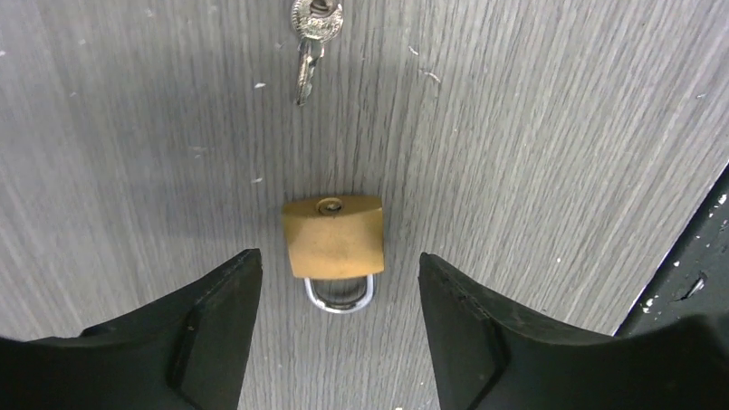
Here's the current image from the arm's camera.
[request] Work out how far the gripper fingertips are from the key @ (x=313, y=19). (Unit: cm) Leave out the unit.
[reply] 8.2
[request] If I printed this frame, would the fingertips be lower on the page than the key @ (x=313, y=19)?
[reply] yes
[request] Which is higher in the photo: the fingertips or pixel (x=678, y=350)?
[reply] the fingertips
